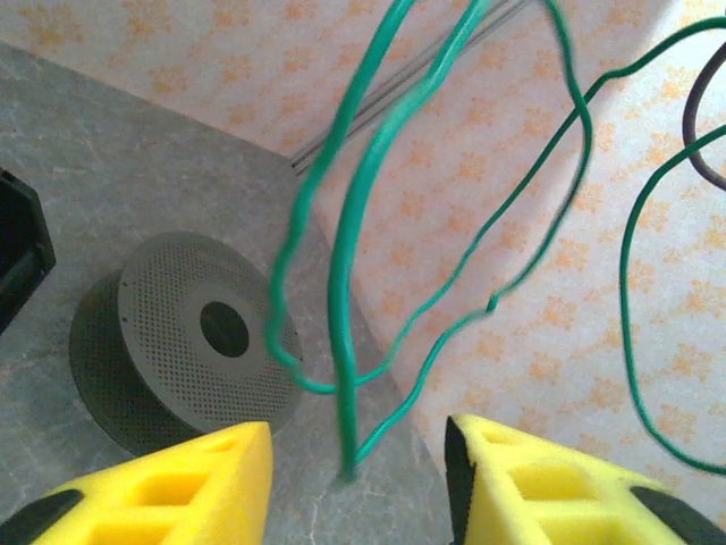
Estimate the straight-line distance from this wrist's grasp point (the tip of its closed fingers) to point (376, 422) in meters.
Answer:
0.585

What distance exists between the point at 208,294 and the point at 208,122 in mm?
393

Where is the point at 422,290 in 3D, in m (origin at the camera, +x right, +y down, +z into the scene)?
(0.119, 0.030, 0.818)

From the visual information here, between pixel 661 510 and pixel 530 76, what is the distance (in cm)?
80.1

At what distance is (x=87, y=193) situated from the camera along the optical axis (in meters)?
0.429

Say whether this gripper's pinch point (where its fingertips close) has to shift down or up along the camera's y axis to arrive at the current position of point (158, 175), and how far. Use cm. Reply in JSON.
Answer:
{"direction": "up", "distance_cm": 15.2}

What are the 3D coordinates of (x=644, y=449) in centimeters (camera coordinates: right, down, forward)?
(43.7, 26.7, 67.2)

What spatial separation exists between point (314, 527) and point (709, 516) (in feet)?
1.942

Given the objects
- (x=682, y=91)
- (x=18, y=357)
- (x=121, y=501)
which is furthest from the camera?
(x=682, y=91)

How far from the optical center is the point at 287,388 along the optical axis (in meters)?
0.421

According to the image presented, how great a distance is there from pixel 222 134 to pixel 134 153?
217mm

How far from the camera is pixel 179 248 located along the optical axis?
15.63 inches

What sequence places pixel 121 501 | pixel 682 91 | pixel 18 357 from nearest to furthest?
pixel 121 501 → pixel 18 357 → pixel 682 91

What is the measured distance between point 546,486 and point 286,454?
0.444 meters

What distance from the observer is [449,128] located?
792mm

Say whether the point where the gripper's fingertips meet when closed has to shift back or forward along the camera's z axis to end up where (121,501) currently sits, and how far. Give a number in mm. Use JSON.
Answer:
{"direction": "back", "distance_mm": 31}

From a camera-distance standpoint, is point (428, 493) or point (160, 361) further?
point (428, 493)

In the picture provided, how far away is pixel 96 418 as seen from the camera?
329mm

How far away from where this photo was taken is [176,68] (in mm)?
571

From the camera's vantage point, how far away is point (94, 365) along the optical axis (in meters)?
0.348

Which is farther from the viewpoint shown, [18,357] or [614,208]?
[614,208]

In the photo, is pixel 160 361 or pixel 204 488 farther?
pixel 160 361

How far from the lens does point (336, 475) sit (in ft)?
1.697

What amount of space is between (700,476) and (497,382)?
1.002 ft

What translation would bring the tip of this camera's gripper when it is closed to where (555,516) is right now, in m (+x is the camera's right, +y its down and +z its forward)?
(0.024, -0.003, -0.036)

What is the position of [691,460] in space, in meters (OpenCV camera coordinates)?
(0.484, 0.271, 0.641)

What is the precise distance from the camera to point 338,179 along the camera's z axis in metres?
0.886
